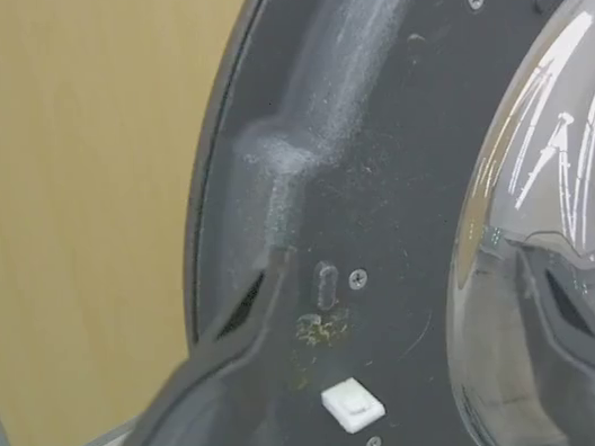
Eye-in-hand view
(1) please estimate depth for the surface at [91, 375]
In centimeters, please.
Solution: I'd say 78.9 cm.
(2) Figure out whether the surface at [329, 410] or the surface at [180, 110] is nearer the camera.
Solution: Should be the surface at [329, 410].
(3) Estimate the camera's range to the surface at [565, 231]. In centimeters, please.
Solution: It's roughly 19.2 cm from the lens.
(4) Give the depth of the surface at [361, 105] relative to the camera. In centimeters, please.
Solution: It's roughly 17.1 cm from the lens.
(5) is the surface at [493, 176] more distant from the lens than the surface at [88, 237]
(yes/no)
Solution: no
